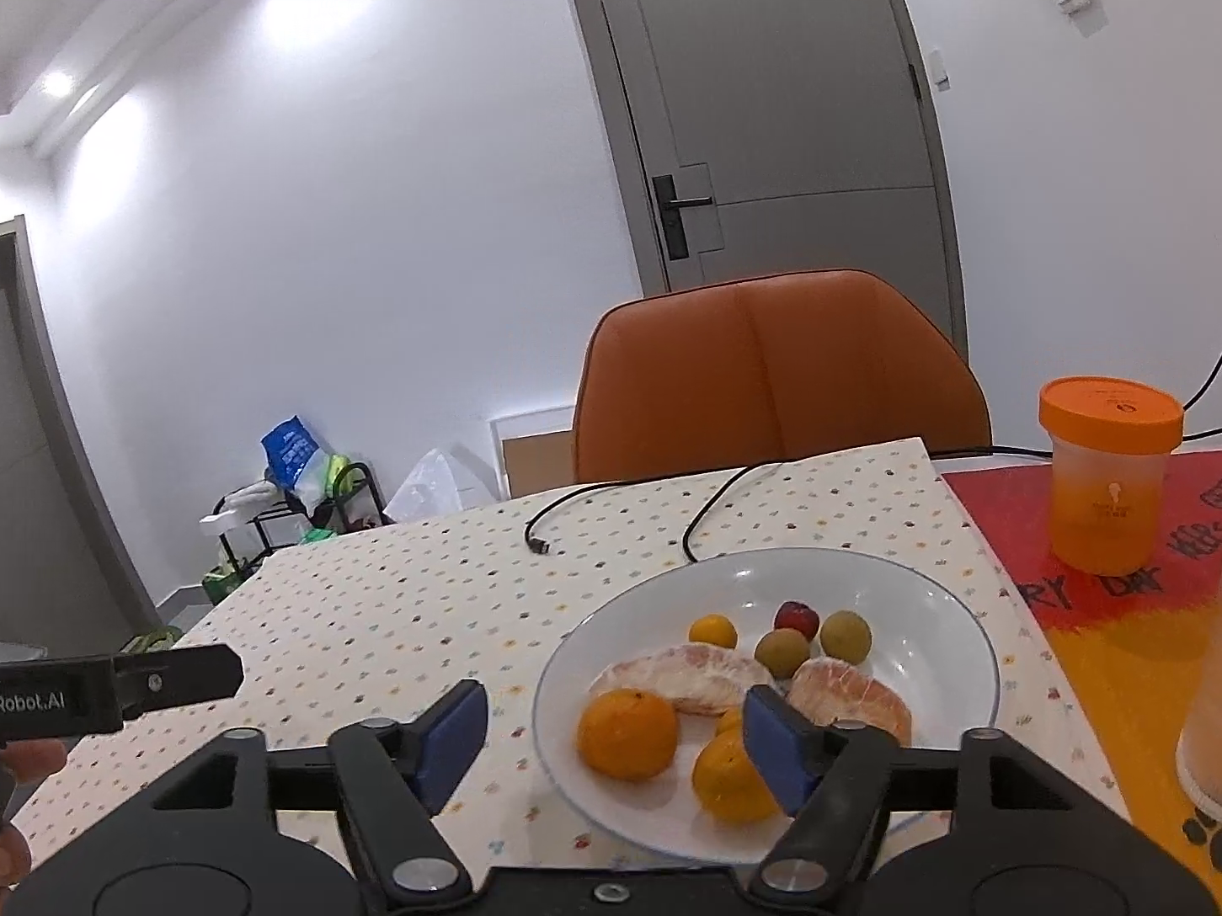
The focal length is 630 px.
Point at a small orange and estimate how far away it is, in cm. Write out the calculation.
Location: (628, 730)
Edges: (578, 723), (677, 745)
Span in the image = sqrt((677 - 578)^2 + (745 - 723)^2) = 101 px
Real span ≈ 4.2 cm
Depth = focal length * real span / span in the image = 630 * 4.2 / 101 = 26.2 cm
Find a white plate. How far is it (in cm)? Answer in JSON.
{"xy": [932, 650], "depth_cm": 26.3}
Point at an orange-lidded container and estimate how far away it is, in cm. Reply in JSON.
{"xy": [1115, 434], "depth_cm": 25.9}
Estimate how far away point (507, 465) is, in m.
1.823
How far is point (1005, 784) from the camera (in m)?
0.073
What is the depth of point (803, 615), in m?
0.308
